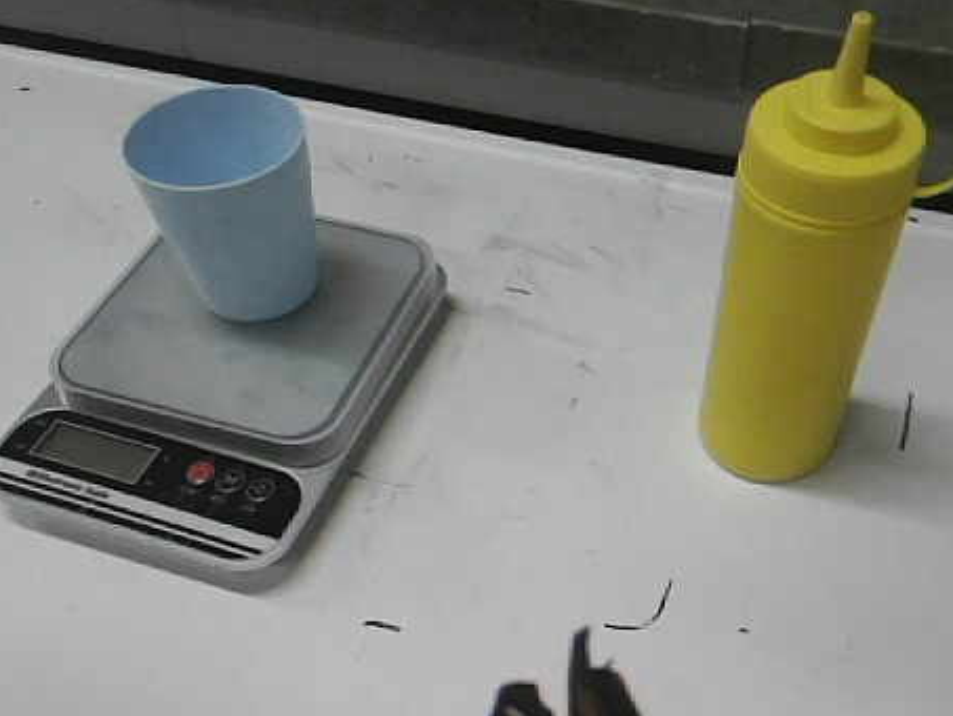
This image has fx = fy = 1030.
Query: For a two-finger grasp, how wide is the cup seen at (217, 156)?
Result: 0.068 metres.
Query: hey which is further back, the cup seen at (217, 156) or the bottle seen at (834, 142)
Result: The cup.
